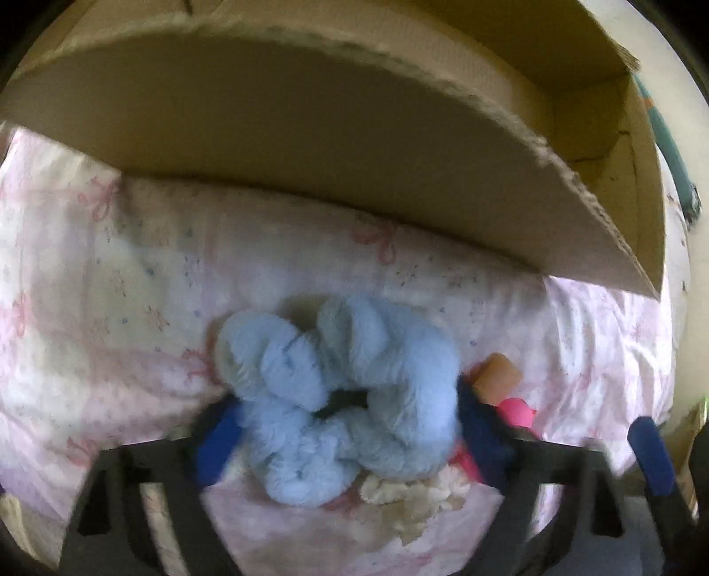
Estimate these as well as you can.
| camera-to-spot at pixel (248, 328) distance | 8.4 centimetres. |
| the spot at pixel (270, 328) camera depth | 8.5 centimetres. |
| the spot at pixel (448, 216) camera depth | 8.5 centimetres. |
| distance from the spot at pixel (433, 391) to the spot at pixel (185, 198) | 11.3 centimetres. |
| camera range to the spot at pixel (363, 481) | 10.1 centimetres. |
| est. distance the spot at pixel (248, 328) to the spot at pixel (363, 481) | 8.2 centimetres. |
